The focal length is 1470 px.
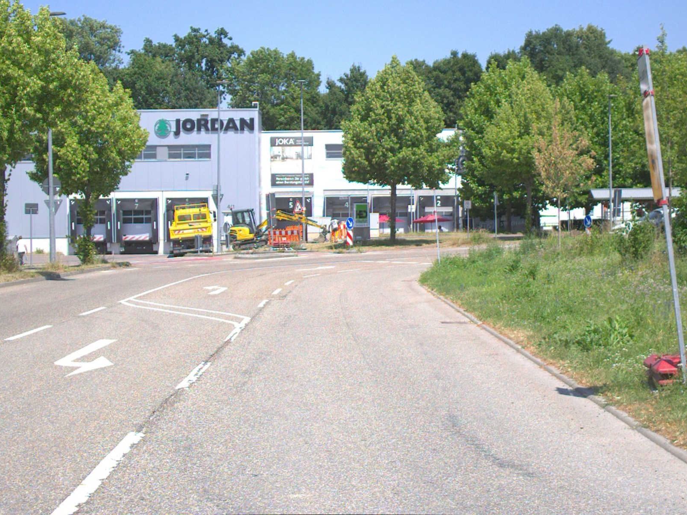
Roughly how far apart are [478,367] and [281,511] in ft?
28.5

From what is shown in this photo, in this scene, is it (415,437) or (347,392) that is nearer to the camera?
(415,437)

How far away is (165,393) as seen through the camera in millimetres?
13445

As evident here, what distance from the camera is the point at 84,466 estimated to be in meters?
9.39

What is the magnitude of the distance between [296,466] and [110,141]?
4537cm

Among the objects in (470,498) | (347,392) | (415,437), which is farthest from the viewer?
(347,392)

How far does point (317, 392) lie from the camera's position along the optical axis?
1372 centimetres

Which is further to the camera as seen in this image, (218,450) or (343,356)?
(343,356)

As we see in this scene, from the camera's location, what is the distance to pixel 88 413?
11.9m

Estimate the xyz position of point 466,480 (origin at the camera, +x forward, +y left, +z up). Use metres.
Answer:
(8.97, -0.75, -1.35)

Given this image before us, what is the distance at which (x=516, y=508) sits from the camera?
807 centimetres

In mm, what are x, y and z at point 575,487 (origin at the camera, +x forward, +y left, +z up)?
(8769, -1378, -1358)

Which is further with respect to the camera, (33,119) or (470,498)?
(33,119)

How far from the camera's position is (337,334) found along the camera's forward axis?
21193 mm

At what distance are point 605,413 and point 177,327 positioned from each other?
1131 centimetres

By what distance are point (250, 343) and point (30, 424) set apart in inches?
323

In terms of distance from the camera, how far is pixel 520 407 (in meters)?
12.7

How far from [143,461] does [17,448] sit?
3.20 ft

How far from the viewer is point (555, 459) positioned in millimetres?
9854

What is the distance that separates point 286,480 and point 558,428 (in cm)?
319

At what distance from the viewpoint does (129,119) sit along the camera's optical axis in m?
55.1

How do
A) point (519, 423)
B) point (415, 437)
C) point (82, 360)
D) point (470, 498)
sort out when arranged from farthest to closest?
1. point (82, 360)
2. point (519, 423)
3. point (415, 437)
4. point (470, 498)

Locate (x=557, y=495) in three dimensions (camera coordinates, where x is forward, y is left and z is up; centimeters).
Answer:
(852, -124, -137)
